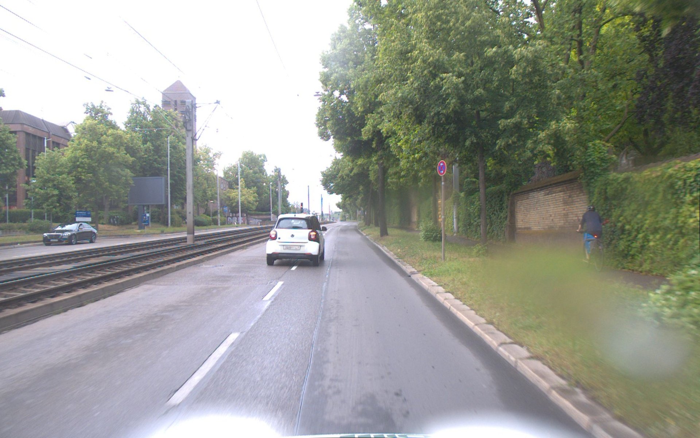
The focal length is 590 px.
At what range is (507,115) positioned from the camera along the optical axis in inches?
692

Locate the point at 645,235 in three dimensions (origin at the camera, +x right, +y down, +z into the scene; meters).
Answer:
(7.08, 0.46, 14.36)

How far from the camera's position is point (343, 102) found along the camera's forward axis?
3326 cm

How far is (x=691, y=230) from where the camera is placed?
12672mm

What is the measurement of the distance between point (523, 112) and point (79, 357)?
12.7 metres

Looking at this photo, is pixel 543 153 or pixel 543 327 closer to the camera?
pixel 543 327

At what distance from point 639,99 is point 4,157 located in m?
34.4

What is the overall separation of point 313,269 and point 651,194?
9.04m

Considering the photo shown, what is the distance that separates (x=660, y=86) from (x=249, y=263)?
13.4 meters

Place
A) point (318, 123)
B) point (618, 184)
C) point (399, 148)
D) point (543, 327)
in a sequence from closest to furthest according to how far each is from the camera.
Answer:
point (543, 327), point (618, 184), point (399, 148), point (318, 123)

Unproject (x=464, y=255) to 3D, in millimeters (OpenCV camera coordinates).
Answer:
(3512, 1237, 18957)

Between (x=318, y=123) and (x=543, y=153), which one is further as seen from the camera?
(x=318, y=123)

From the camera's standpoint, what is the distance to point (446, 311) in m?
9.74

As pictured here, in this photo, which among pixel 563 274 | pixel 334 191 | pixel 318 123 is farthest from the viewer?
pixel 334 191

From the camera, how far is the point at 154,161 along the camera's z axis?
7087 cm

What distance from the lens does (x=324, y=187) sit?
220 ft

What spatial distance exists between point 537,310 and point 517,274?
181 inches

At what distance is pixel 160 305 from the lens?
34.3 ft

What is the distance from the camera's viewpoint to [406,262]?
18069 mm

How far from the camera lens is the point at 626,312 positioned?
24.6ft

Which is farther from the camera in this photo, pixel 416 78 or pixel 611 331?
pixel 416 78

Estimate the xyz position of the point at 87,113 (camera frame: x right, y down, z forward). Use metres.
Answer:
(-28.32, -10.23, 62.13)

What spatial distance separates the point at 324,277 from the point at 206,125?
1905 cm
